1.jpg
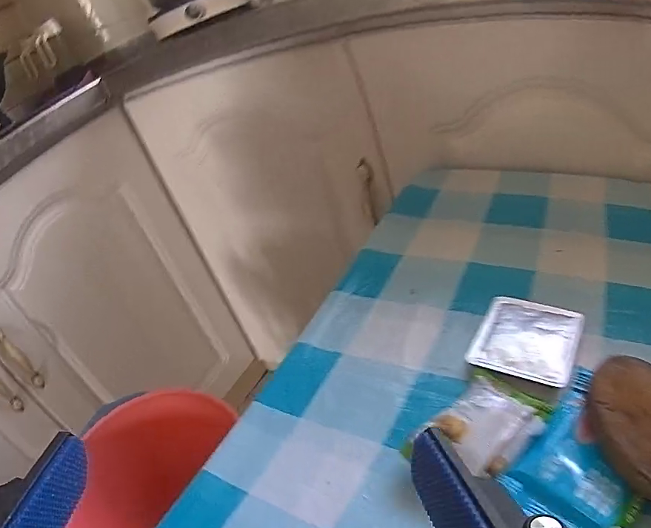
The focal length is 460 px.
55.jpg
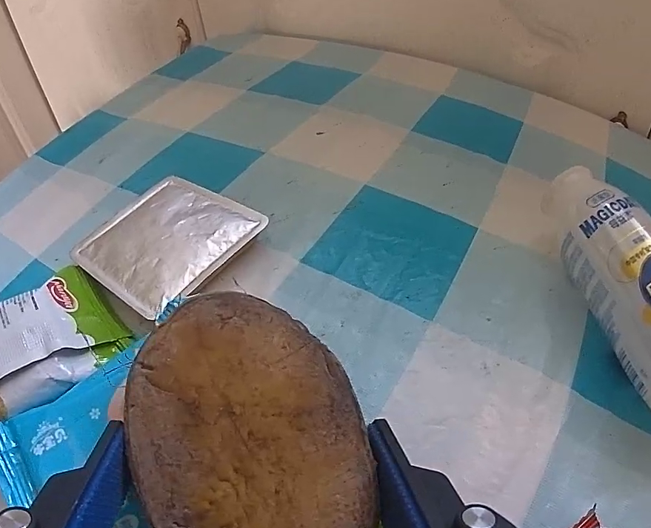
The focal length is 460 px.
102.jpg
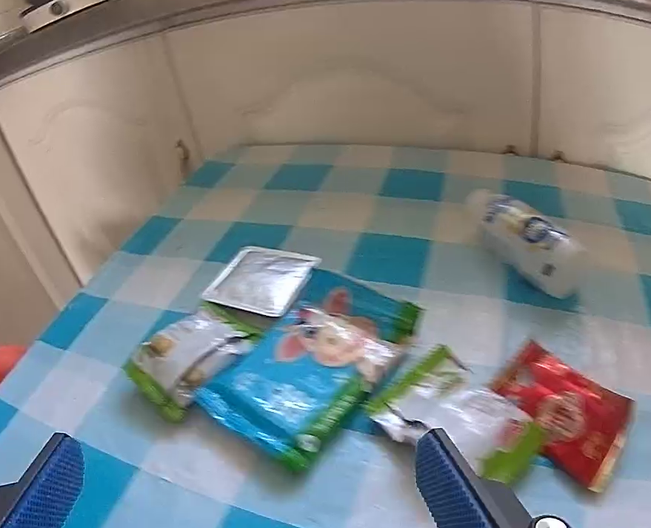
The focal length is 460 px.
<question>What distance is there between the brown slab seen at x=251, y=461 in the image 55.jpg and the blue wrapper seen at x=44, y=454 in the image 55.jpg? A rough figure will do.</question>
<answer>7 centimeters</answer>
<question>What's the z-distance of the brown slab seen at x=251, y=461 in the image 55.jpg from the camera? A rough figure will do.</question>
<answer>10 centimeters</answer>
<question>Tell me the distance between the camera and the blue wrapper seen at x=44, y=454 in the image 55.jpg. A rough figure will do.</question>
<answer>11 centimeters</answer>
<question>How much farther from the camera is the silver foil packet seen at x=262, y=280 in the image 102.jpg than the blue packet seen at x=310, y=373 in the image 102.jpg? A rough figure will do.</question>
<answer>7 centimeters</answer>
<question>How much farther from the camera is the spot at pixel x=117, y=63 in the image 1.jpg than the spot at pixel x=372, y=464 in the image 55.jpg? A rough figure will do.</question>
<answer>80 centimeters</answer>
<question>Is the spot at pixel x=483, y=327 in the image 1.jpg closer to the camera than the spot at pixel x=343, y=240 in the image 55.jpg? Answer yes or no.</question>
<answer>No</answer>
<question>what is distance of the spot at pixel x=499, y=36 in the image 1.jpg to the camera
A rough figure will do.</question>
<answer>37 centimeters</answer>
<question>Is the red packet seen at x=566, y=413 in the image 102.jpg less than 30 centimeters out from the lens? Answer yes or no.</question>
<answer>Yes</answer>
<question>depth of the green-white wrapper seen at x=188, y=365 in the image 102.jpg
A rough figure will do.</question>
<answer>24 centimeters</answer>
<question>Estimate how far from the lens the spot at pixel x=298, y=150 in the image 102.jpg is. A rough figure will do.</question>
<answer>49 centimeters</answer>
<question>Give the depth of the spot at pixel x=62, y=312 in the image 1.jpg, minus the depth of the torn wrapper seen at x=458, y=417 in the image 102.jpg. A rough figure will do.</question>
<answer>43 centimeters</answer>
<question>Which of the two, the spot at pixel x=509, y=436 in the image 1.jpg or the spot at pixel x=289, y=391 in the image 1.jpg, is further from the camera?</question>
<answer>The spot at pixel x=289, y=391 in the image 1.jpg</answer>
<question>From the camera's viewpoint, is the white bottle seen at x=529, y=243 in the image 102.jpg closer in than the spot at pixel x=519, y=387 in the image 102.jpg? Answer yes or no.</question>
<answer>No</answer>
